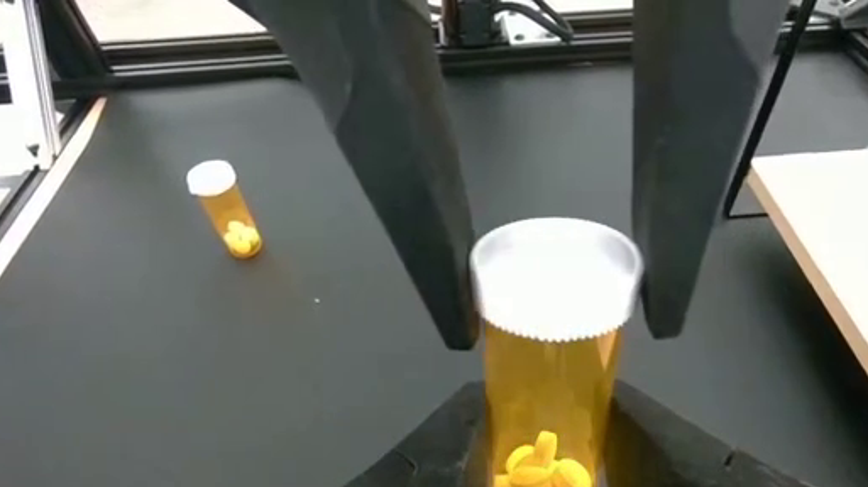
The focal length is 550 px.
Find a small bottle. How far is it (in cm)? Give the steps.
Location: (224, 208)
Opposite edges: (203, 163), (250, 257)
Span in the image = √((250 - 203)² + (257 - 163)²) = 105 px
Actual span ≈ 6.5 cm
Distance from the camera = focal length × actual span / span in the image = 550 × 6.5 / 105 = 34.0 cm
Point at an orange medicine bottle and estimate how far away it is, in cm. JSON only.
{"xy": [552, 443], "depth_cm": 9.6}
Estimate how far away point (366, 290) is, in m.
0.348
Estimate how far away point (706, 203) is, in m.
0.076
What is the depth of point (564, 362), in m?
0.086
